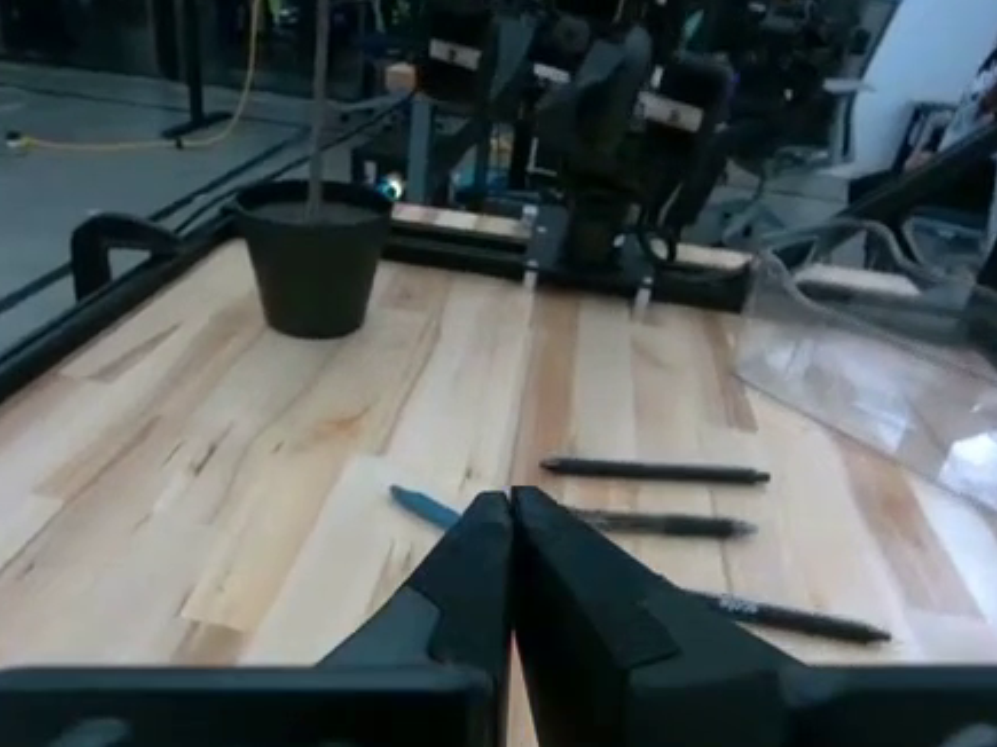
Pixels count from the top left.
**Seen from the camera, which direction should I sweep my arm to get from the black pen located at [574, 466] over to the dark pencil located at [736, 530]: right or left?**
right

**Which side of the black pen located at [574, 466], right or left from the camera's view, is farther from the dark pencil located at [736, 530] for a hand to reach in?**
left

